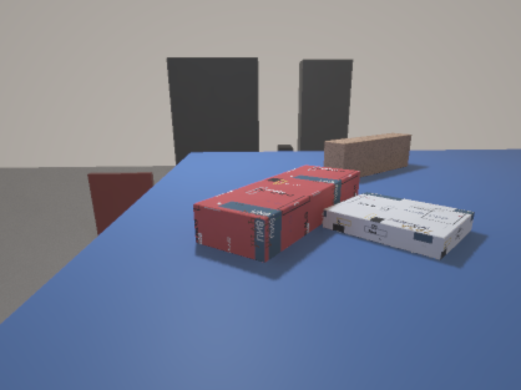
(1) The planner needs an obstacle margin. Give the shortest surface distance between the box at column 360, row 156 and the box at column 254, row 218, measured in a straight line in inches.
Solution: Around 4 inches
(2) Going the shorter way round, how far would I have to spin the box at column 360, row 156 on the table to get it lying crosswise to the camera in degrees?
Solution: Around 39 deg
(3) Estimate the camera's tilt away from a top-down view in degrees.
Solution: Around 75 deg
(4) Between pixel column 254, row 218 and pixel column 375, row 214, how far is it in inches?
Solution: Around 6 inches
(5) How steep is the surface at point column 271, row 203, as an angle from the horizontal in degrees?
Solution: Around 0 deg
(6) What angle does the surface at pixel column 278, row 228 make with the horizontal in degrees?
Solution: Around 90 deg
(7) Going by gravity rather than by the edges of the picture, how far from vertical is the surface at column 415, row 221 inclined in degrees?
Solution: Around 90 deg
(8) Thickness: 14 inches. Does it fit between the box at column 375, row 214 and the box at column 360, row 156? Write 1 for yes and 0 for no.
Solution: 0
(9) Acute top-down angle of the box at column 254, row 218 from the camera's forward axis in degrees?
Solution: Around 34 deg
